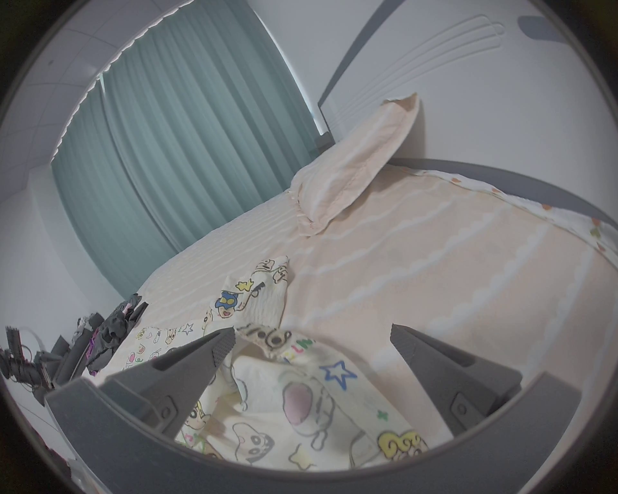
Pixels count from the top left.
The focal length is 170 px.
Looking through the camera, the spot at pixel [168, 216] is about 1304 millimetres away.
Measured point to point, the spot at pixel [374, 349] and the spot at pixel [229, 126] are 1625 millimetres apart.
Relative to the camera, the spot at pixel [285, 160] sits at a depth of 1354 millimetres.
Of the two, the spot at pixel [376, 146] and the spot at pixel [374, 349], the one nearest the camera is the spot at pixel [374, 349].
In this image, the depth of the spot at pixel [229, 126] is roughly 1104 millimetres.
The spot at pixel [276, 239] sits 414 millimetres from the camera.
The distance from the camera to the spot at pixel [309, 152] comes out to 1378 millimetres.
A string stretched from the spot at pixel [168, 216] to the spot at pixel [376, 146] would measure 1798 millimetres.
